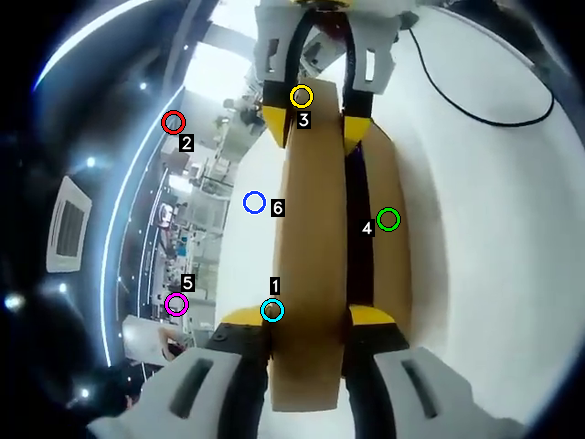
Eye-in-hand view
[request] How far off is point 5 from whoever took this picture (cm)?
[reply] Around 396.4 cm
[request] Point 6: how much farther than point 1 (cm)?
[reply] Around 53.8 cm
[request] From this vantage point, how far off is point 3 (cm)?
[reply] Around 14.8 cm
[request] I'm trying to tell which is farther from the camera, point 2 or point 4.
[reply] Point 2
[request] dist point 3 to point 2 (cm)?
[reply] Around 540.2 cm
